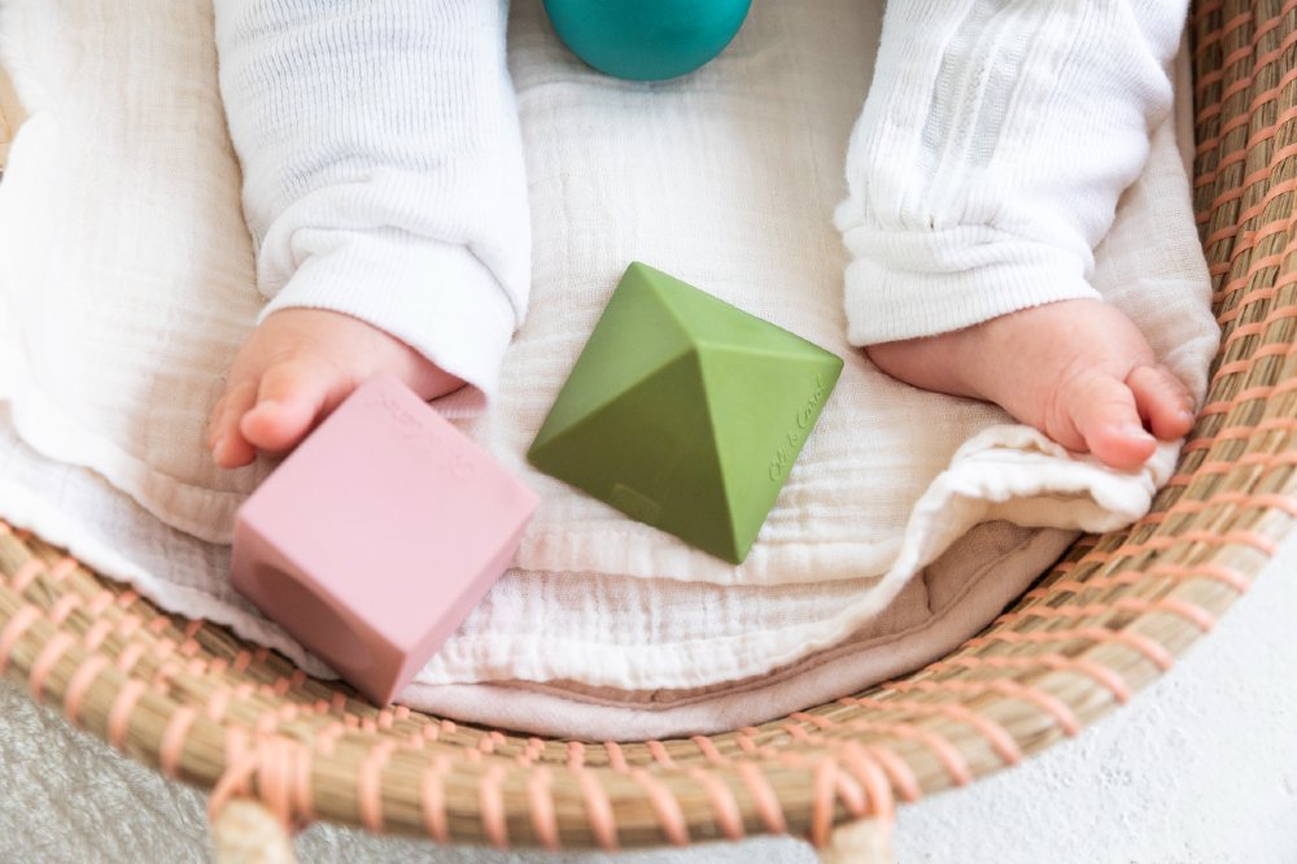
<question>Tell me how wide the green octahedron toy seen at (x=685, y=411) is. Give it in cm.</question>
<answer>Roughly 6.3 centimeters</answer>
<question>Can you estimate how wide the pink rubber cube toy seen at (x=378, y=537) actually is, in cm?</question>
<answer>Roughly 5.3 centimeters</answer>
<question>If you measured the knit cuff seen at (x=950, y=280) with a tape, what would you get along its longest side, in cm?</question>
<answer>Roughly 6.1 centimeters</answer>
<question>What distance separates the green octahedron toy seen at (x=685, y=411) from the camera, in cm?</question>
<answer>Roughly 44.1 centimeters</answer>
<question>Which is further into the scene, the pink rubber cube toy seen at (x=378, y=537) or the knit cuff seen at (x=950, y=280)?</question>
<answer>The knit cuff</answer>
